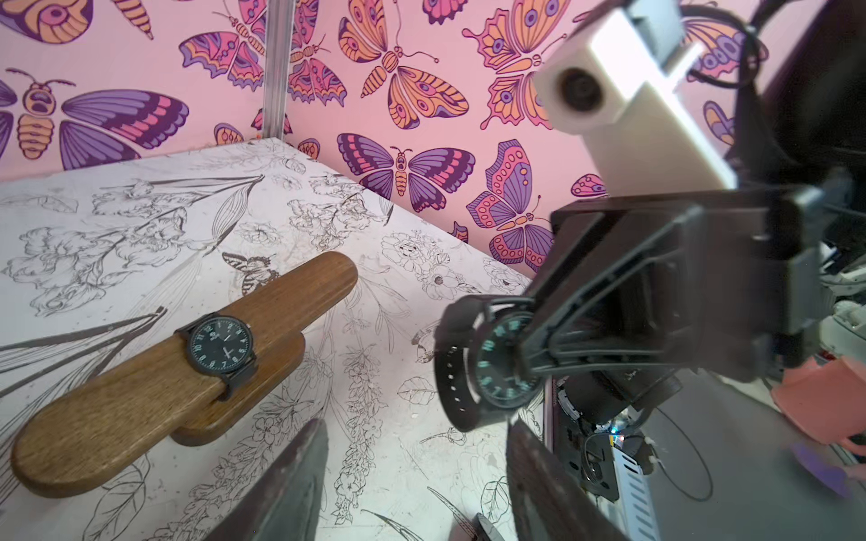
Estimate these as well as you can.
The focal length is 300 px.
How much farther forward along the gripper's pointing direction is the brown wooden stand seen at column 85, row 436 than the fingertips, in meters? About 0.044 meters.
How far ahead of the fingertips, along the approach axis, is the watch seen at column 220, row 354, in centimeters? About 10.3 centimeters.
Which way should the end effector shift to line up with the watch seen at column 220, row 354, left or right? Left.
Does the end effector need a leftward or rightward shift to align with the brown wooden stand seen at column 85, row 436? Left.
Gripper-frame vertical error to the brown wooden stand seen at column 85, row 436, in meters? 0.063 meters down.
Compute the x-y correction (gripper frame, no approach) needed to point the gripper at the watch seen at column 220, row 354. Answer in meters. 0.140 meters left, 0.062 meters down.
